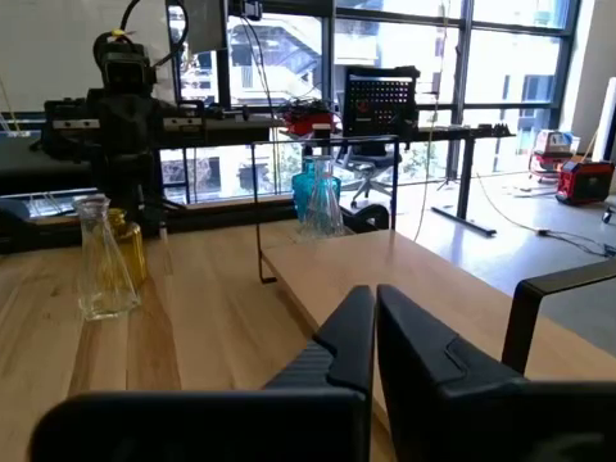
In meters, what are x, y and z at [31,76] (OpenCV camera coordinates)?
(-1.544, -0.866, 2.413)

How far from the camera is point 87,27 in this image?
2.435 metres

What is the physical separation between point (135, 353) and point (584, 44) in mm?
5199

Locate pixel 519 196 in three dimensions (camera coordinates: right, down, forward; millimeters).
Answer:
(2118, -341, 4038)

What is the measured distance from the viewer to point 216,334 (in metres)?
0.441

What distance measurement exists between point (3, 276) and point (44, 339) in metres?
0.207

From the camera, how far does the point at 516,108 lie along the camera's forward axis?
4385 mm

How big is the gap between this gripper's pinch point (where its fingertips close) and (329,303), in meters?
0.306

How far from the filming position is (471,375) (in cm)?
5.9

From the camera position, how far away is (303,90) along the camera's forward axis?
11.941ft

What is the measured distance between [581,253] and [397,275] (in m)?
2.918

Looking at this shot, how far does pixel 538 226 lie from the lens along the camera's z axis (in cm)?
324.3

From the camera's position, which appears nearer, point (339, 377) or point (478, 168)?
point (339, 377)

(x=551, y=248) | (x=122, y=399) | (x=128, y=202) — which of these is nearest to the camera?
(x=122, y=399)

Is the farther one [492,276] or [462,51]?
[462,51]

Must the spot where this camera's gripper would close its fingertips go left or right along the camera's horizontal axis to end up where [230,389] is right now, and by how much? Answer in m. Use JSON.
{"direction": "left", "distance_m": 0.083}

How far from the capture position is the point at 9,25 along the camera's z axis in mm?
2326

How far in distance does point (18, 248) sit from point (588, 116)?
5219 mm

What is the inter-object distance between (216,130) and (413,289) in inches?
31.30

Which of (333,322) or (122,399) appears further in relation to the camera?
(333,322)

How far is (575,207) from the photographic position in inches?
147.54

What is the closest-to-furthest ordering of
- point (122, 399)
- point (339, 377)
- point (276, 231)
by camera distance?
point (122, 399) → point (339, 377) → point (276, 231)

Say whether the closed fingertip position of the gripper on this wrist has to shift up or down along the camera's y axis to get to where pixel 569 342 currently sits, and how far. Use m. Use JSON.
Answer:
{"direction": "down", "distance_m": 0.075}

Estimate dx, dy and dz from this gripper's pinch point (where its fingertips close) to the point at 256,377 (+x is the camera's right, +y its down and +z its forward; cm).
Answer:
(-6.3, 11.2, 26.5)

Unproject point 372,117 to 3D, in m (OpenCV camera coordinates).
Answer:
(0.392, -0.681, 2.481)

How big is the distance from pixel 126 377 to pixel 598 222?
12.882 feet

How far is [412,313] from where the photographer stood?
0.084 m
